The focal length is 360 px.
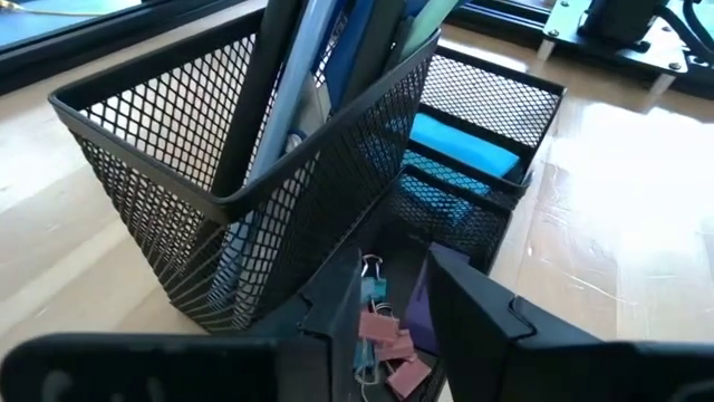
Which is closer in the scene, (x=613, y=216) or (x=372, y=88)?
(x=372, y=88)

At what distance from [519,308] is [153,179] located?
0.08 metres

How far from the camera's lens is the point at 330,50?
12.0 centimetres

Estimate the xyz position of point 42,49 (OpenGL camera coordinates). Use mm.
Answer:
(-215, 105, -243)

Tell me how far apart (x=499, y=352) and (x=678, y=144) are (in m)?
0.33

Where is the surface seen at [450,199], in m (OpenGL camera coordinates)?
(0.044, 0.003, -0.175)

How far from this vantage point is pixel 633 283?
187 millimetres

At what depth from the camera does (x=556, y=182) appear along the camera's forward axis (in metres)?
0.24

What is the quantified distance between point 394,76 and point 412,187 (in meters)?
0.08

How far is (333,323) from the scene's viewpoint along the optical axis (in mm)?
64

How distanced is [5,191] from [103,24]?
16.1 cm

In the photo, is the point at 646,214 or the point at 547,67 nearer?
the point at 646,214

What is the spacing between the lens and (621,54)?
1.075ft

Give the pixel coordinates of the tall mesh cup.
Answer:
(241, 168)

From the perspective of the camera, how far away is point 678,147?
0.28m

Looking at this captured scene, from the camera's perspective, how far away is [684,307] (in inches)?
7.09

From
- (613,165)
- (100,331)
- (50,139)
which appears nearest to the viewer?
(100,331)

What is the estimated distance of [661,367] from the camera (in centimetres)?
3.3
